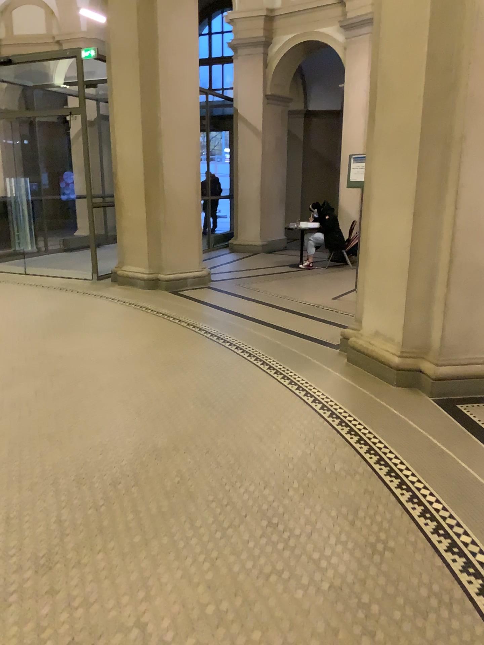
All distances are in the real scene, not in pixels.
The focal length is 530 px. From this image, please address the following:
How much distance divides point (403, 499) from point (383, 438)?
0.64 metres

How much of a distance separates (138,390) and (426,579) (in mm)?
2402

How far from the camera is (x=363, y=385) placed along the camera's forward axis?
4.03 meters

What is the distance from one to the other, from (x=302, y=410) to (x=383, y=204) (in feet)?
5.77

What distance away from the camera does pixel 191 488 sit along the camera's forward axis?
2.69 metres

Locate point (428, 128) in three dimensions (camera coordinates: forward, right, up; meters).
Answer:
(3.64, 1.28, 1.27)

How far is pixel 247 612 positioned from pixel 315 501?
0.76 metres

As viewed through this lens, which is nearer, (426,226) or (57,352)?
(426,226)

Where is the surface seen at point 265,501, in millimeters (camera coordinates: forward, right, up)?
(2580, 115, -899)

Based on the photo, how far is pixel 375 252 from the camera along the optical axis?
4.33m

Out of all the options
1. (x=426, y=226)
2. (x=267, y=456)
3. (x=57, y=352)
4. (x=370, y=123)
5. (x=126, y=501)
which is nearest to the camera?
(x=126, y=501)

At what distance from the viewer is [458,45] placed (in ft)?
11.2

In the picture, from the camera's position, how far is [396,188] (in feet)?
13.0

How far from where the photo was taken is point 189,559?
2186 mm

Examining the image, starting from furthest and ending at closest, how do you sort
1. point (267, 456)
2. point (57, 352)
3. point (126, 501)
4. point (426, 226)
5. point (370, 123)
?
1. point (57, 352)
2. point (370, 123)
3. point (426, 226)
4. point (267, 456)
5. point (126, 501)

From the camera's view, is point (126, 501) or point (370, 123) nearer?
point (126, 501)

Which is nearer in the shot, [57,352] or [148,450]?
[148,450]

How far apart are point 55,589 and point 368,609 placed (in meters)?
1.17

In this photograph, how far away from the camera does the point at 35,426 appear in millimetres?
3352

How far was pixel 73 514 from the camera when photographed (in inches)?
97.5

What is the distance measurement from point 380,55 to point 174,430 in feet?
10.2

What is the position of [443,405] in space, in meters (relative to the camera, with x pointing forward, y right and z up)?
(3.65, 1.38, -0.62)

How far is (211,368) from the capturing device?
172 inches
